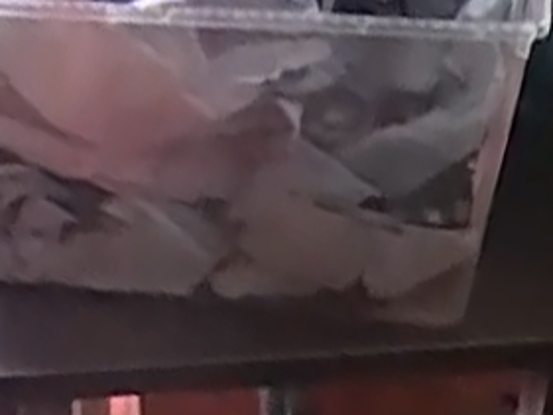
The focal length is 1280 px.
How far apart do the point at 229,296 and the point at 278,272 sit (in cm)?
2.5

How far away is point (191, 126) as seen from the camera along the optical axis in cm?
54.8

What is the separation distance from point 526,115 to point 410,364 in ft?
1.00

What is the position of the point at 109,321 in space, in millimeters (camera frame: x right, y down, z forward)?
(-74, 51, 563)

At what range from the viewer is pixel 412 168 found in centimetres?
60.9

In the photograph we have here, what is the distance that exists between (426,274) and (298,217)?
0.06 m

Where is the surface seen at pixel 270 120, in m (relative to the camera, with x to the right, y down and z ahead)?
(-0.003, -0.039, 0.582)

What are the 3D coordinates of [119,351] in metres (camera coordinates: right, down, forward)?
(-0.068, 0.063, 0.554)

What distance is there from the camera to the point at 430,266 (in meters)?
0.57

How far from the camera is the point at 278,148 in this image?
0.58m

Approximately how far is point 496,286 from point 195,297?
1.667ft

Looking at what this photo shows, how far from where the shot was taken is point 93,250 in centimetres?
58.8

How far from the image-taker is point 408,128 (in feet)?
2.00

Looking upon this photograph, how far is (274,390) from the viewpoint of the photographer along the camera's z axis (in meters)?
0.67

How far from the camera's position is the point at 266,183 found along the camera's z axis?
587mm

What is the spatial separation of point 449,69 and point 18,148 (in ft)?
0.68

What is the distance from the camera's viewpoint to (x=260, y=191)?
1.936 ft

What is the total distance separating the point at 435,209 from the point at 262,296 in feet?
0.29

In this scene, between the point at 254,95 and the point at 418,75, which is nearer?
the point at 254,95

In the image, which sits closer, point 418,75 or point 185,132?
point 185,132

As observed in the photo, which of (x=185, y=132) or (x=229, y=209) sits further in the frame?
(x=229, y=209)
